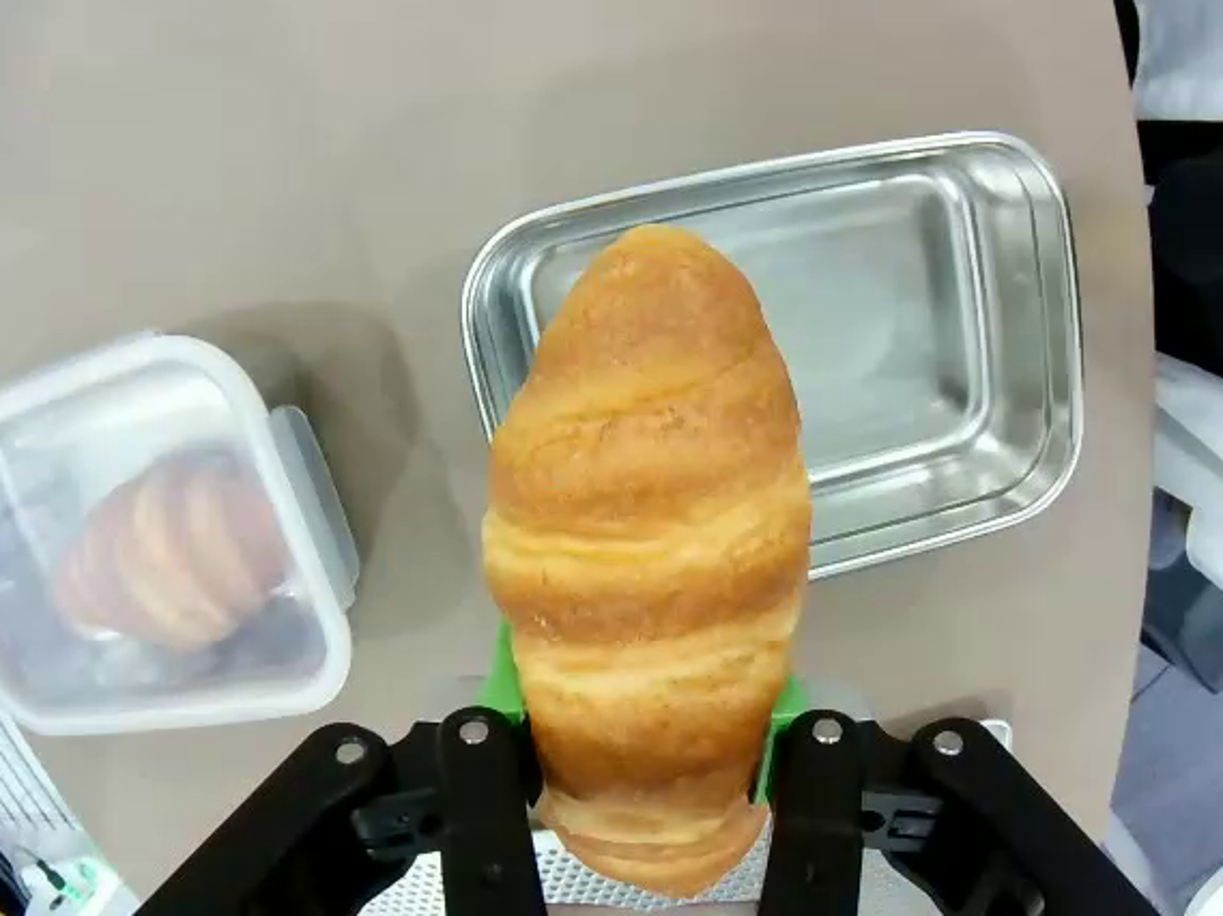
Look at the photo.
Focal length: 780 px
- Could you estimate how far the steel pan is from the camera?
(A) 12.6 cm
(B) 26.9 cm
(C) 18.4 cm
(D) 8.7 cm
- B
- What would you say the width of the croissant is?
(A) 2.8 cm
(B) 4.7 cm
(C) 1.0 cm
(D) 1.7 cm
- B
